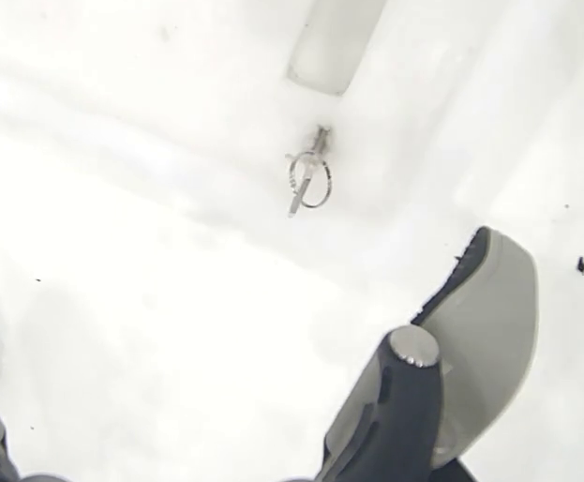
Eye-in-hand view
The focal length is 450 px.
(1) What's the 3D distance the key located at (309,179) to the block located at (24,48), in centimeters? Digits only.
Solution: 14
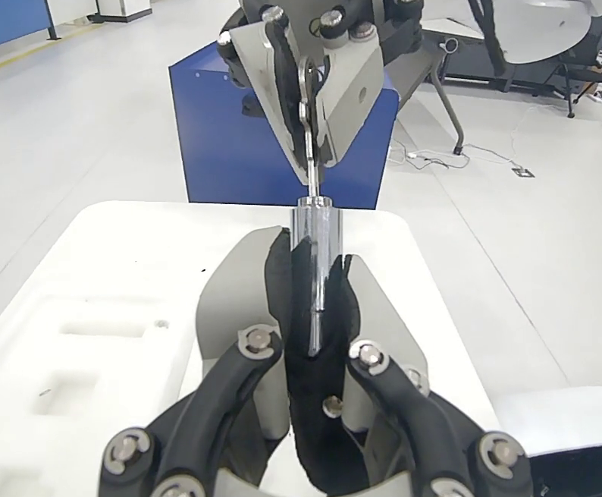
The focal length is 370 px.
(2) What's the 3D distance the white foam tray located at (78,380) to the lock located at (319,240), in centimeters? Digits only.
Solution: 36
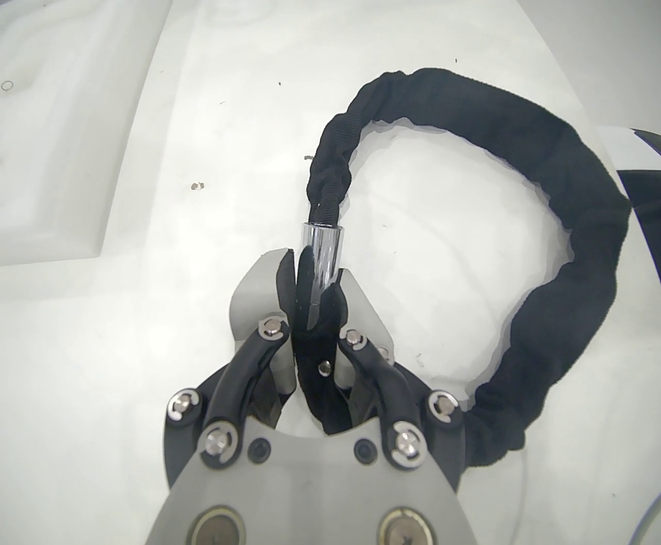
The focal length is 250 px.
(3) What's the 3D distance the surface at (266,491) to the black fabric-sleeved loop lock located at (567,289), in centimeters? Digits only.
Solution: 16
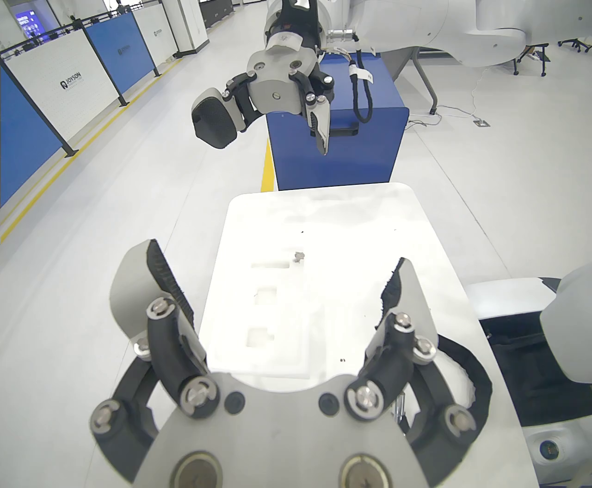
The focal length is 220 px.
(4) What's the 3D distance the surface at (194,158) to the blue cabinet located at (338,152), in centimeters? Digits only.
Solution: 181
